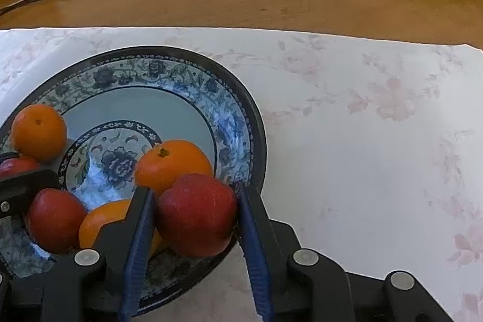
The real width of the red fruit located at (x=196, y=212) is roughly 2.8cm.
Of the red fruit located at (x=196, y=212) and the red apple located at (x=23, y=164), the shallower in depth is the red fruit.
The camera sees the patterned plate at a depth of 21.1cm.
